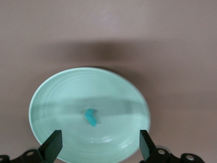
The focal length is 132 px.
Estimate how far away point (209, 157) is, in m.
0.279
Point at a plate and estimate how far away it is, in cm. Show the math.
Pixel: (67, 81)
Edges: (28, 115), (149, 115)
Span in the image = 149 − 28 = 121 px
Physical span ≈ 19.3 cm
Depth = focal length × physical span ÷ span in the image = 132 × 19.3 ÷ 121 = 21.1 cm
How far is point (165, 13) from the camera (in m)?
0.185
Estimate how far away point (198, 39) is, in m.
0.196
